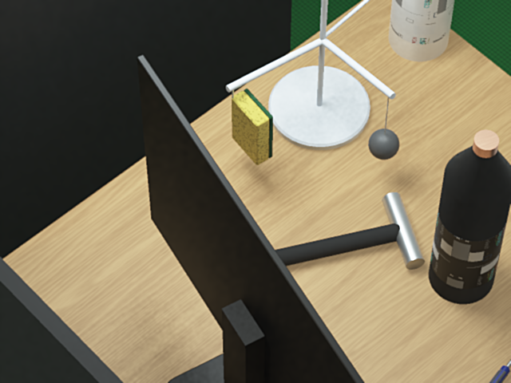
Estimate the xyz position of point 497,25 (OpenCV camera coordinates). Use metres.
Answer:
(0.487, -0.334, 3.548)

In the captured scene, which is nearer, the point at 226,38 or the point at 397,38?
the point at 397,38

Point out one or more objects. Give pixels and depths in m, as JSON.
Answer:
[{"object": "ball", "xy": [383, 144], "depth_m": 2.366}, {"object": "bottle", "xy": [471, 221], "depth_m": 2.168}]

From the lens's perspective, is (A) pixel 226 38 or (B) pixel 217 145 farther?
(A) pixel 226 38

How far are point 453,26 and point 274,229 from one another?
126.8cm

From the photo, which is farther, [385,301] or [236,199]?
[385,301]

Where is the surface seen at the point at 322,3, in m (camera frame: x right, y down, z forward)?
(0.089, -0.247, 2.313)

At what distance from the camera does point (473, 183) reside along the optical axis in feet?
6.978

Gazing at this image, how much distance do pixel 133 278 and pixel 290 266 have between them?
21.0 cm

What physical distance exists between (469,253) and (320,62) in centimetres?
36.6

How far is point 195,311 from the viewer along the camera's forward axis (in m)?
2.325

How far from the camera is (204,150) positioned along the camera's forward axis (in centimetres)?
190.7

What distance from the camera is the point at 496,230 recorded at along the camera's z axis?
2.198 m

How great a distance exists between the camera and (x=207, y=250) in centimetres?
205.9

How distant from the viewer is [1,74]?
249.6cm

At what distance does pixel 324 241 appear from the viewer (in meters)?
2.357

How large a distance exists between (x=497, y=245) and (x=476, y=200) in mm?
124

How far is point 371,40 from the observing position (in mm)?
2585
